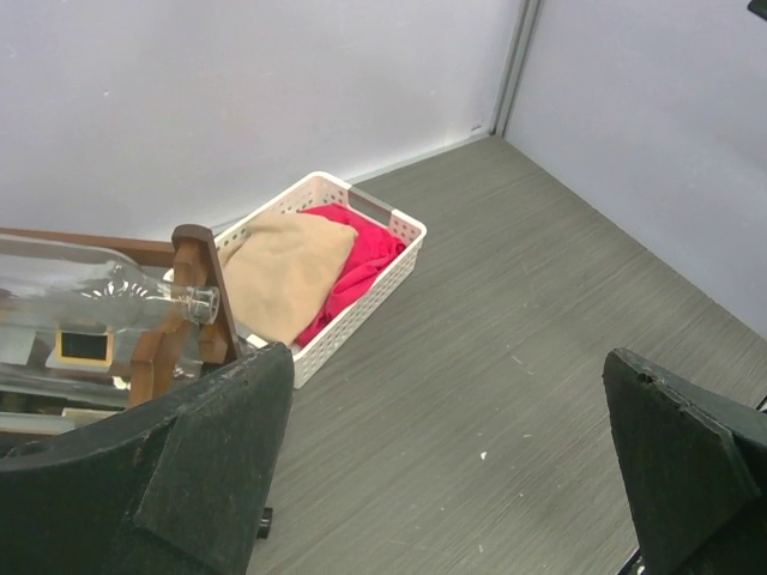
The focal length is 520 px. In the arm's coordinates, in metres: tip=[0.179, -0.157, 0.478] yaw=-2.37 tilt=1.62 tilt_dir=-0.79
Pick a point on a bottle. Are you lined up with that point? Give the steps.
Bottle: at (41, 284)
Going straight down, the gripper lands: below the image
Error right in the image: about -0.273 m
Error up in the image: about 0.169 m
Image right, in the arm's axes = (cos(yaw), sin(yaw)) = (cos(-2.37), sin(-2.37)) = (-0.717, -0.697)
Image up, in the arm's axes = (-sin(yaw), cos(yaw)) = (0.697, -0.717)
Move = error right * image right + error up * image up = -0.273 * (-0.717, -0.697) + 0.169 * (0.697, -0.717) = (0.314, 0.069) m
Goal = tip + move = (0.179, -0.157) + (0.314, 0.069) = (0.493, -0.088) m
Length of the move = sqrt(0.314^2 + 0.069^2) = 0.321 m
Lined up (within 0.02 m)? 0.321 >= 0.02, so no
